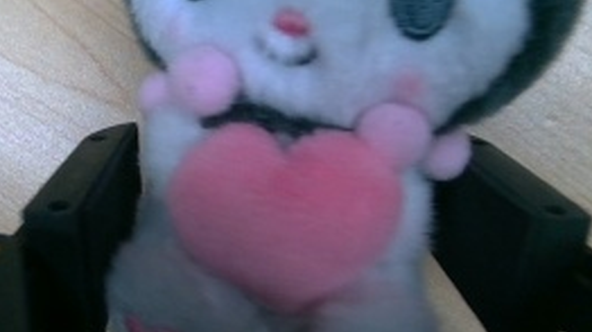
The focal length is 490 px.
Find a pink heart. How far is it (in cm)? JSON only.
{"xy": [283, 213], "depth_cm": 6.3}
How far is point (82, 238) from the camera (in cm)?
6.7
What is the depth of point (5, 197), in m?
0.116
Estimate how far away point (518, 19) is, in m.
0.062
